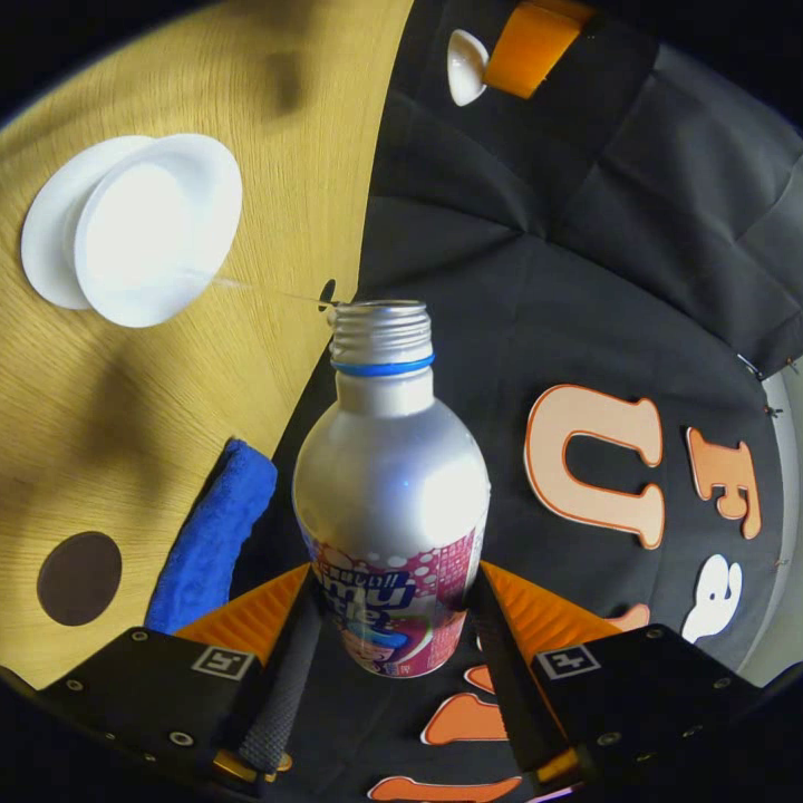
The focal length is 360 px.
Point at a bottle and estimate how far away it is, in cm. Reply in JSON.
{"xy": [393, 477], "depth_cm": 8.3}
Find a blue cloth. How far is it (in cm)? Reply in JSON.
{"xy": [194, 583], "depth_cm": 33.6}
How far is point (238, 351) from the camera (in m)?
0.34
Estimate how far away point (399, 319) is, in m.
0.08
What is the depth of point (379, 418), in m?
0.09
